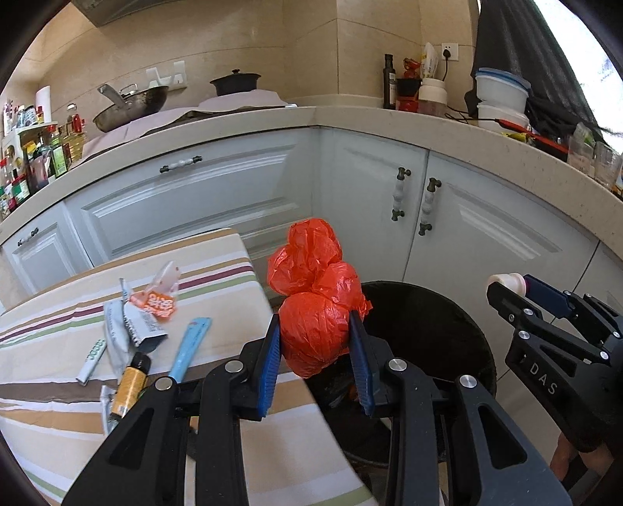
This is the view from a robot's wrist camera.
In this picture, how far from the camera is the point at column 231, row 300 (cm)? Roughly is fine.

About 25 cm.

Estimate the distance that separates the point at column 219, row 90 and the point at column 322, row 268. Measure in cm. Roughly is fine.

About 91 cm.

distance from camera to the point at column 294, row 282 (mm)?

About 136 mm.

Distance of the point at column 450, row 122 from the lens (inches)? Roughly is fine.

About 11 in.

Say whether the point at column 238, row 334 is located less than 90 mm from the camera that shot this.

No.

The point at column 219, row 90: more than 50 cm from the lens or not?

Yes.

